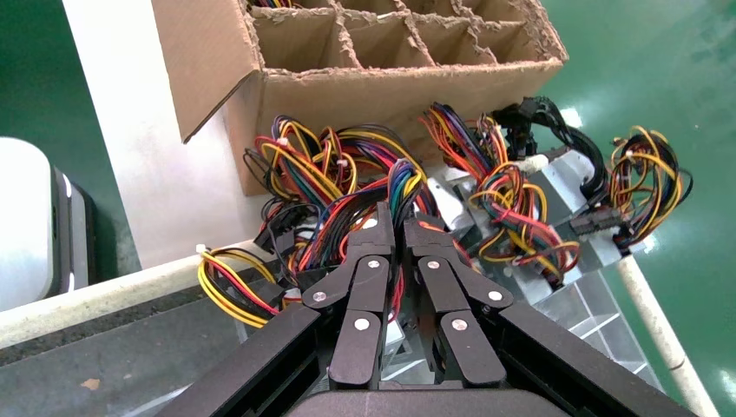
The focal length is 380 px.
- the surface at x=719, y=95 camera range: 2.41 m.
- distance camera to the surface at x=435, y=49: 0.49 m.
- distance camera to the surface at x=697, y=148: 2.12 m.
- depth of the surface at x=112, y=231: 1.15 m.
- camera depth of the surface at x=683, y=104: 2.25 m.
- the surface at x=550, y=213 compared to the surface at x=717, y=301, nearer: The surface at x=550, y=213.
